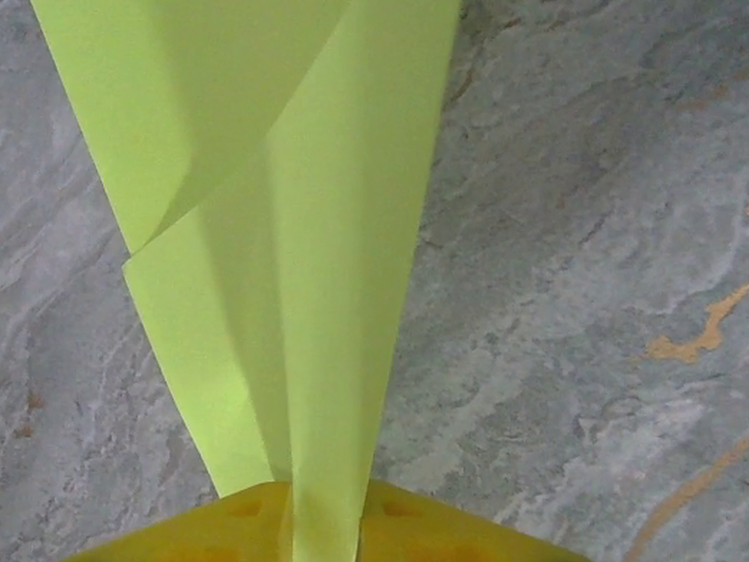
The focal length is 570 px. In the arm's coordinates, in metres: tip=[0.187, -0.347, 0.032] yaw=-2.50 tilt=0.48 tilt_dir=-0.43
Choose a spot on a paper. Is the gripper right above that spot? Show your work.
Paper: at (277, 172)
Spot straight below the gripper: (319, 513)
Offset right in the picture ≈ -0.010 m
Offset up in the picture ≈ 0.059 m
Picture right, in the arm's axes = (cos(yaw), sin(yaw)) = (cos(-2.50), sin(-2.50)) = (-0.801, -0.598)
Picture up, in the arm's axes = (-sin(yaw), cos(yaw)) = (0.598, -0.801)
Move = offset right × picture right + offset up × picture up = -0.010 × (-0.801, -0.598) + 0.059 × (0.598, -0.801) = (0.043, -0.041) m
Goal = tip + move = (0.187, -0.347) + (0.043, -0.041) = (0.230, -0.388) m
Length of the move = √(0.043² + (-0.041)²) = 0.059 m
Lined up (within 0.02 m)? 0.059 ≥ 0.02, so no
